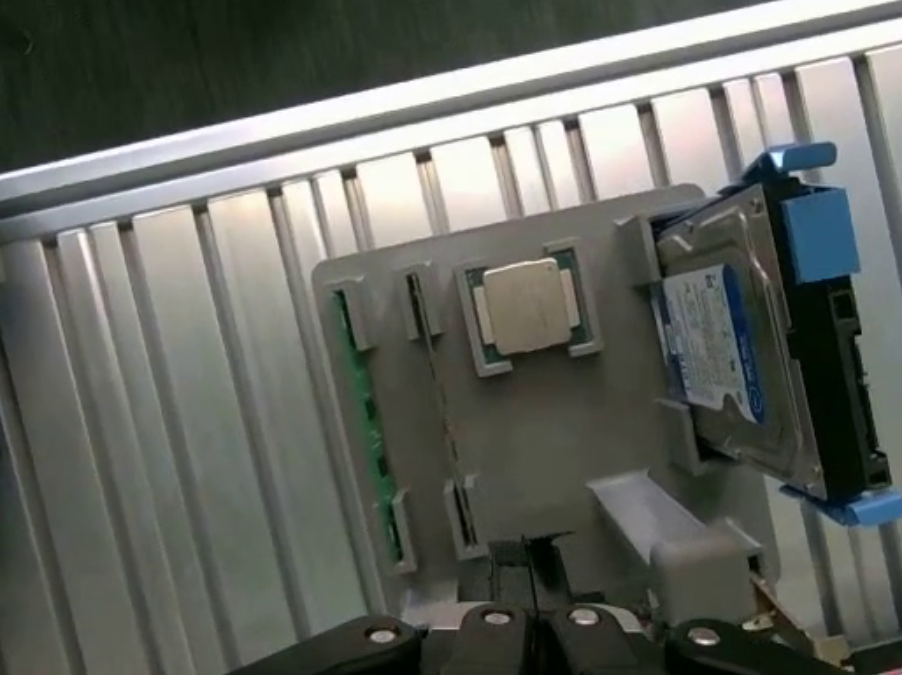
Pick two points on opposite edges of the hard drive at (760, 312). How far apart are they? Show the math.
True size ~ 10.2 cm
Edges: (742, 188), (785, 483)
Apparent size = sqrt((785 - 742)**2 + (483 - 188)**2) = 298 px
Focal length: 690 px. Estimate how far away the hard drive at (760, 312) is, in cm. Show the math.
Depth = focal length * true size / apparent size = 690 * 10.2 / 298 = 23.6 cm
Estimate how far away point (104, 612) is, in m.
0.359
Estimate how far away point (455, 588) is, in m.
0.354
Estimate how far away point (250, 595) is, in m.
0.362
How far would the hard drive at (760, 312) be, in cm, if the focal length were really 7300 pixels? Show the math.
Depth = focal length * true size / apparent size = 7300 * 10.2 / 298 = 249.9 cm
